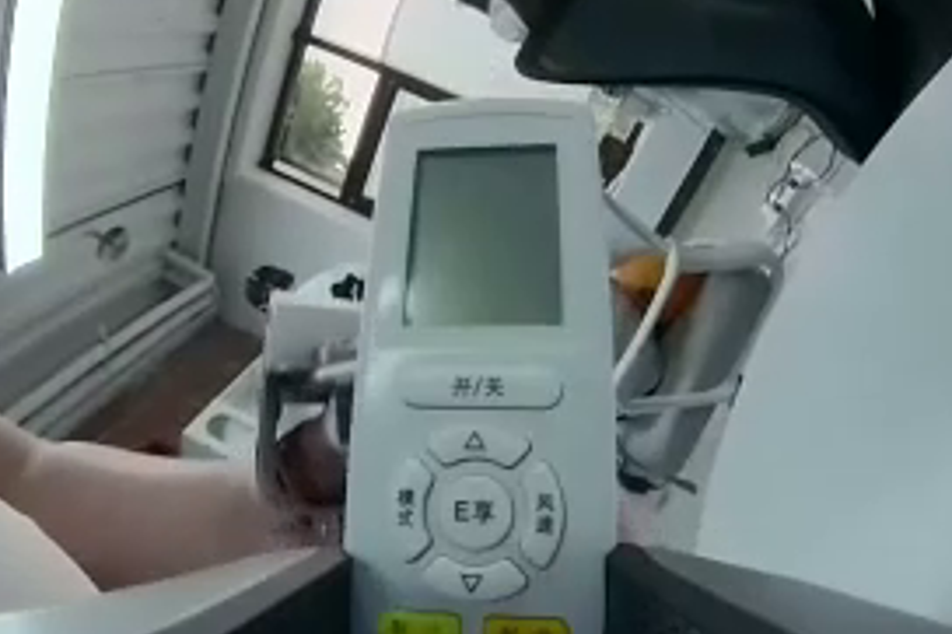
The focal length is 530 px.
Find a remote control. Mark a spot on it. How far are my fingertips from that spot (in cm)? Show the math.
Where the fingertips would meet: pixel (451, 543), depth ≈ 10.7 cm
Remote control: pixel (484, 425), depth ≈ 9.2 cm
Forward = object depth - fingertip depth = 9.2 - 10.7 = -1.5 cm
Right of the fingertips ≈ 0.7 cm
Down from the fingertips ≈ -3.0 cm
Total distance = sqrt(forward^2 + right^2 + down^2) = sqrt((-1.5)^2 + 0.7^2 + (-3.0)^2) = 3.4 cm
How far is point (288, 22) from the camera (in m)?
2.97
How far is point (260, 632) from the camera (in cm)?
6.2
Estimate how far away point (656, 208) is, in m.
2.79
